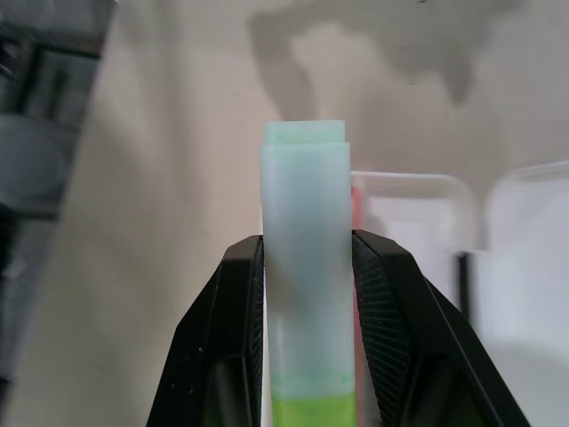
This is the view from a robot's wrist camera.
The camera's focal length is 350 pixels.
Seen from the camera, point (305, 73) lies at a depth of 185 millimetres.
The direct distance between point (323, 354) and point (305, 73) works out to 146 millimetres.
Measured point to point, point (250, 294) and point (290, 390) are 40 millimetres apart.
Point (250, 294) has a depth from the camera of 68 millimetres.
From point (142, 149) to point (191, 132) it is 26 millimetres.
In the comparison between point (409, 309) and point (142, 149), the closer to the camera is point (409, 309).
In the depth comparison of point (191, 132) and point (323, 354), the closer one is point (323, 354).
